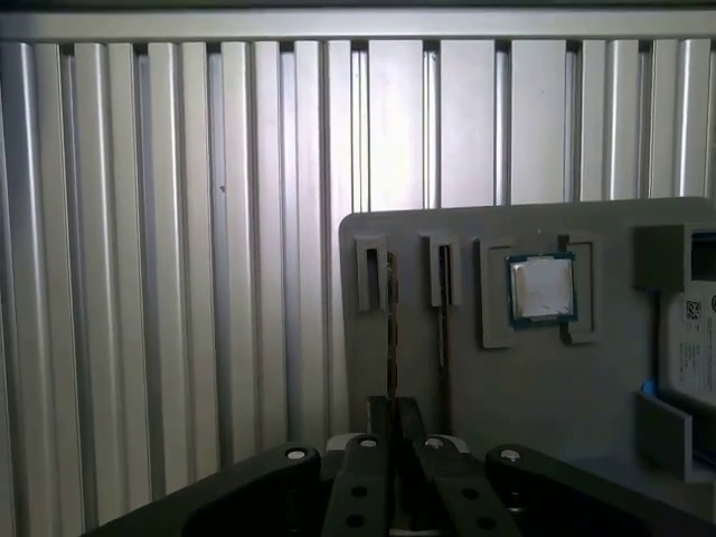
From point 479,397, how far is the flat grey plastic parts tray seen at 492,391? Give it in millimeters.
=> Roughly 8 mm.
How much distance separates the camera from the ribbed metal table seen at 169,281? Give it in millimeters.
=> Roughly 243 mm.
What's the distance to the flat grey plastic parts tray seen at 492,391 from the camera position? Give it in millimeters.
=> Roughly 242 mm.
From this vantage point, how far off is point 219,48? Give it in millimeters.
=> Roughly 240 mm.
